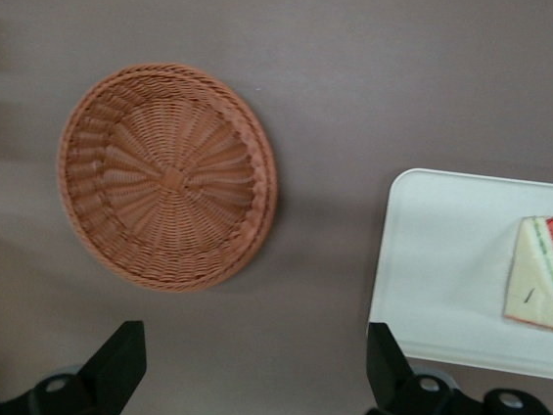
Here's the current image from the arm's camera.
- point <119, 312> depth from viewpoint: 59.7 cm.
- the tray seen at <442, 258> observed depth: 50.5 cm.
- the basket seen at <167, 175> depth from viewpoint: 52.4 cm.
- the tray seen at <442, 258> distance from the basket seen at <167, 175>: 39.0 cm.
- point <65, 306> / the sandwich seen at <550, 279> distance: 71.0 cm.
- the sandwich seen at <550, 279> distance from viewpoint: 48.9 cm.
